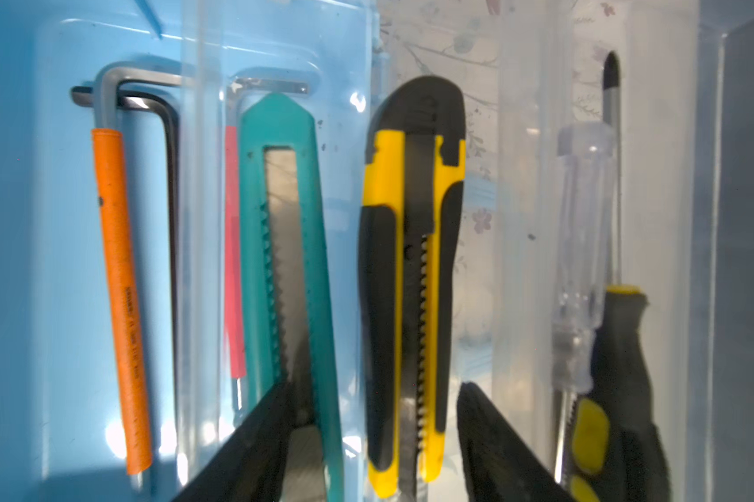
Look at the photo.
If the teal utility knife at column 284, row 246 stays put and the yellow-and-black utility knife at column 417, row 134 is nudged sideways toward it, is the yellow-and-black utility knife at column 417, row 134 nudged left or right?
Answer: left
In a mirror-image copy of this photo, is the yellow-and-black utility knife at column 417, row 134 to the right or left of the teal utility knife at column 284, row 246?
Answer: left
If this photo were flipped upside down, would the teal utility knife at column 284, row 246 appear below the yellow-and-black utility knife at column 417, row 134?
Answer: no
